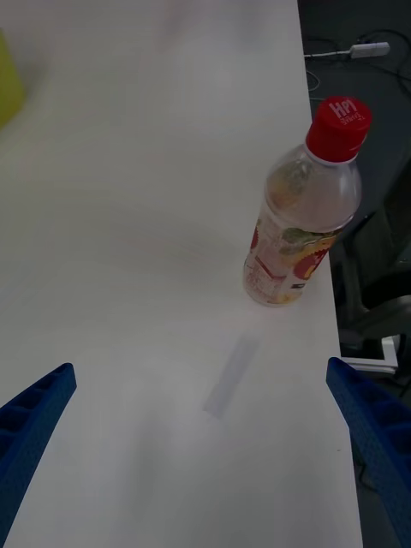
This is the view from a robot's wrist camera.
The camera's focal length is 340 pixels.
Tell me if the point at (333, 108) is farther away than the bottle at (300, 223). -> no
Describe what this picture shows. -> A clear plastic bottle with a red cap stands near the right edge of a white table, with two blue gripper fingers reaching in from the sides and a yellow-green object at the left edge.
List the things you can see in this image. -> bottle, white table, strip of tape, yellow-green object, blue gripper fingers, cables
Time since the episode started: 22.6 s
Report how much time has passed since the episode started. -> 22.6 seconds have passed since the episode started.
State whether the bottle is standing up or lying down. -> standing upright
